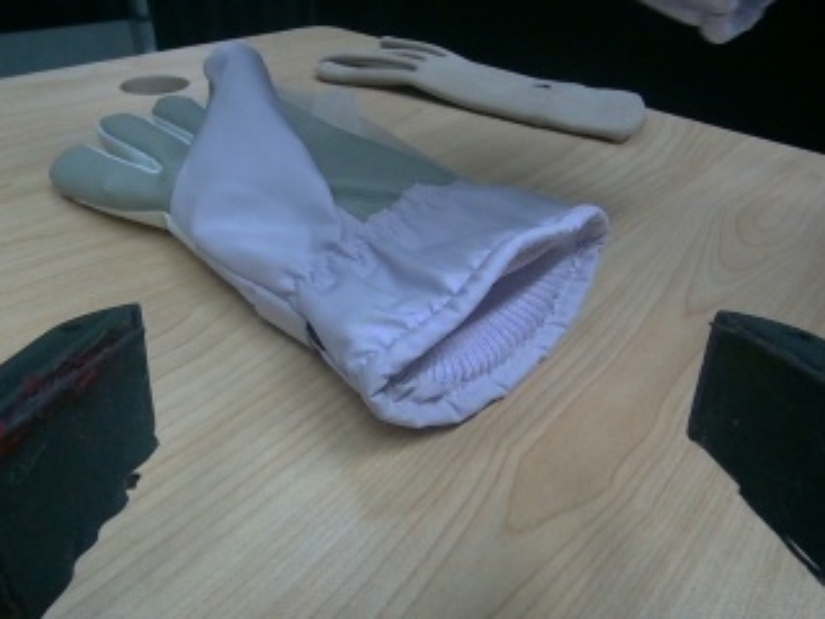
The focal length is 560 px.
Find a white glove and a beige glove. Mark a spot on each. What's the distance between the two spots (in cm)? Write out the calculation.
White glove: pixel (431, 287), depth: about 16.2 cm
Beige glove: pixel (599, 112), depth: about 37.4 cm
Difference in the image plane: about 18.6 cm
Depth difference = 37.4 - 16.2 = 21.2 cm
Total distance = sqrt(difference in the image plane^2 + depth difference^2) = sqrt(18.6^2 + 21.2^2) = 28.2 cm
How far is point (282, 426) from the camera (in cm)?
16.4
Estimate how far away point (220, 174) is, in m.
0.210
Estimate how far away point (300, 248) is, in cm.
18.7
